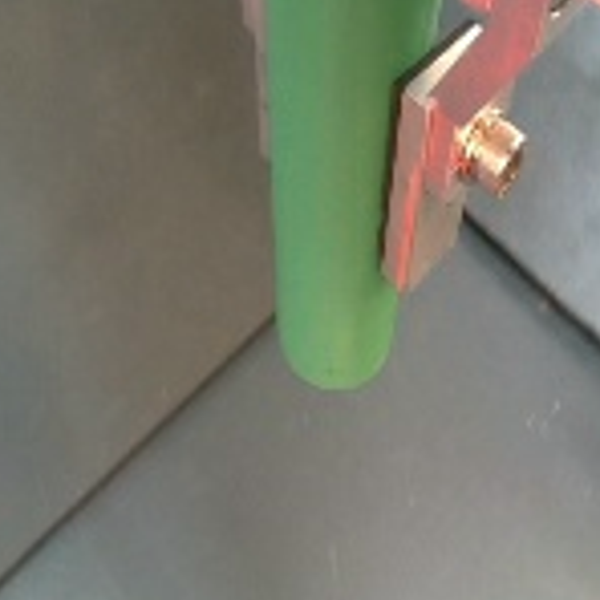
The surface at <79, 443> lies at a distance from the surface at <516, 285> of about 25 centimeters.
The surface at <83, 147> appears at a camera distance of 27 centimeters.
Behind the surface at <6, 119>, at a greater camera distance, sits the surface at <176, 208>, by 5 centimeters.
The estimated depth of the surface at <83, 50> from the camera is 27 centimeters.
Judging by eye, the surface at <156, 233> is 29 centimeters from the camera.
Of the surface at <516, 285> and the surface at <79, 443>, the one in front from the camera's view is the surface at <79, 443>.
The distance of the surface at <83, 50> from the surface at <6, 119> is about 4 centimeters.
The distance separating the surface at <83, 147> and the surface at <156, 233> is roughly 4 centimeters.
